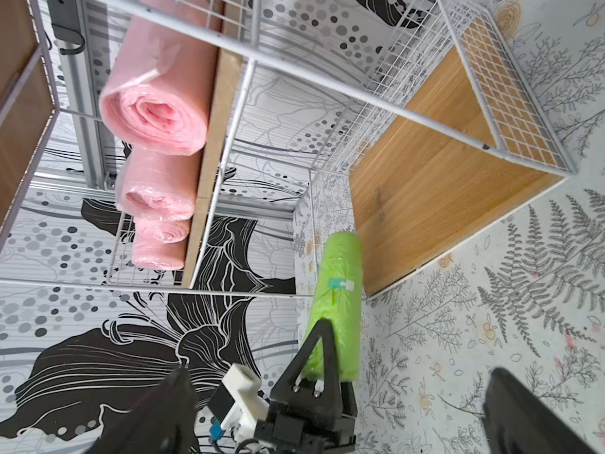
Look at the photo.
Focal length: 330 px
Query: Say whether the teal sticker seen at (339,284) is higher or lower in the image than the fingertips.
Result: In the image, the teal sticker seen at (339,284) appears higher than the fingertips.
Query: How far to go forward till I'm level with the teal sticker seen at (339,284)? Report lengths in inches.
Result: Projected onto the approach axis, the distance from the fingertips to the teal sticker seen at (339,284) comes to 8.8 inches.
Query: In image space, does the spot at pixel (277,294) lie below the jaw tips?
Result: No.
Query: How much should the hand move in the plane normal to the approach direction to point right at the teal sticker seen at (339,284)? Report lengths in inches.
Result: To line the gripper up with the teal sticker seen at (339,284) in its own frame, it should move 0.1 inches to the left and 6.0 inches down.
